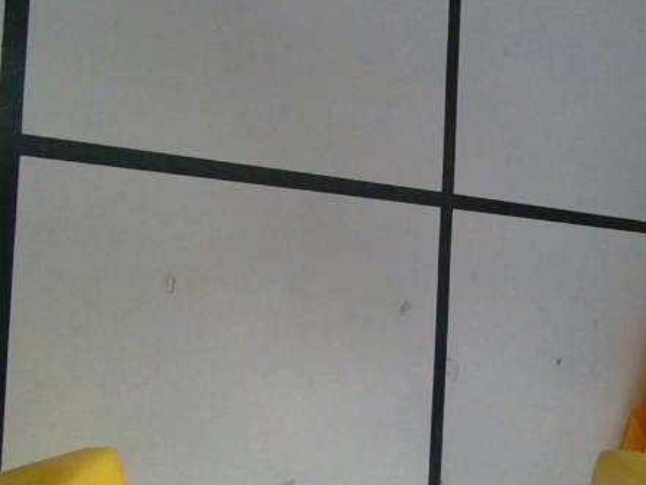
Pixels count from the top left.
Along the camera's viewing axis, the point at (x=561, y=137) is 171 mm out.
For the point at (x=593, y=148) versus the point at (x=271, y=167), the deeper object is the point at (x=593, y=148).
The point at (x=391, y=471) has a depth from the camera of 141 mm.
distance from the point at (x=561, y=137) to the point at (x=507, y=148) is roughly 22 mm
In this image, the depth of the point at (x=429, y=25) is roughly 151 mm.
